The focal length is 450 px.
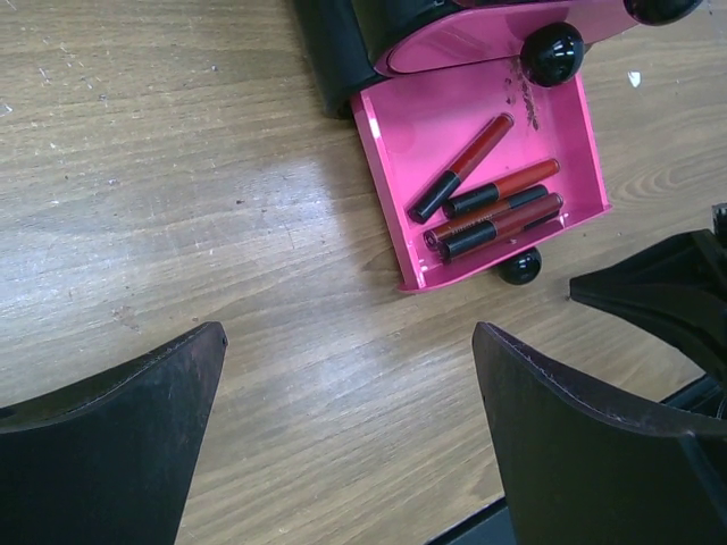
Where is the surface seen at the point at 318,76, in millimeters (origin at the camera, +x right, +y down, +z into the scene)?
(-26, -110, 243)

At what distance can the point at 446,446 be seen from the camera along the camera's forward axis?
0.298m

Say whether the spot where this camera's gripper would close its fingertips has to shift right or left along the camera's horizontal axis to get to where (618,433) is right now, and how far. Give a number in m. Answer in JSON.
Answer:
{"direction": "right", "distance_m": 0.043}

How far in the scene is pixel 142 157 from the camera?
230 mm

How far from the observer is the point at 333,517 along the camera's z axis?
0.263 metres

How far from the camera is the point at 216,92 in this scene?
24.7 cm

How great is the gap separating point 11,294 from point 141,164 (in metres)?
0.086

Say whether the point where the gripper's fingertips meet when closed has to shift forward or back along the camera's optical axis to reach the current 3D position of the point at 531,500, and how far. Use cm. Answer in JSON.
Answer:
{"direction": "back", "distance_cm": 4.9}

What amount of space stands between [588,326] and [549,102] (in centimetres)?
17.9

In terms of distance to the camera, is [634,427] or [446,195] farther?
[446,195]

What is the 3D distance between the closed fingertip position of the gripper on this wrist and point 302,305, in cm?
11.6

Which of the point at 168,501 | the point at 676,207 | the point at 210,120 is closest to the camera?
the point at 168,501

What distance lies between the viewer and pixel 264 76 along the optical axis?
0.848ft

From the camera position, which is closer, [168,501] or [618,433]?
[618,433]

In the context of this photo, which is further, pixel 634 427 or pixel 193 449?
pixel 193 449

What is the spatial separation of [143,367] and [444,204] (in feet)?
0.739

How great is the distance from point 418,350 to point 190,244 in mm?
154

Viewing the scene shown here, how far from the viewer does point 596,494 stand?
0.071m

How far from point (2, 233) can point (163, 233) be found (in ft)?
0.223

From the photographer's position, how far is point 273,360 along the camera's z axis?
0.253m

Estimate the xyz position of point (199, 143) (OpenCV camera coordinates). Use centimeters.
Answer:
(-9.1, -7.3, 24.2)

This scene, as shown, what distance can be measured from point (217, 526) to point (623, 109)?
44.6 centimetres

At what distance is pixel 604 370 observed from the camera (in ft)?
1.198

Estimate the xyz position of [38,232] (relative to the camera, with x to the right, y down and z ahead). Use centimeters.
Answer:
(-15.6, -2.2, 20.9)

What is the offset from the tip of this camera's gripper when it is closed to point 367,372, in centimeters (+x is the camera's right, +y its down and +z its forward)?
(0.7, 4.0, 12.7)

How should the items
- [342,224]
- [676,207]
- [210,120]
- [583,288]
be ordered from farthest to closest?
[676,207]
[583,288]
[342,224]
[210,120]

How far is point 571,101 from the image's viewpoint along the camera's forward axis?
12.44 inches
